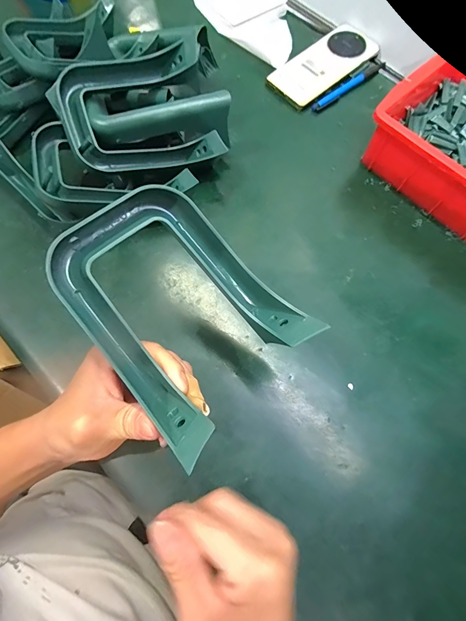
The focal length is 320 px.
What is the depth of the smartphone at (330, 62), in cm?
46.3
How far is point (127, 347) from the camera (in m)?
0.19
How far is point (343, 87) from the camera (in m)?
0.45
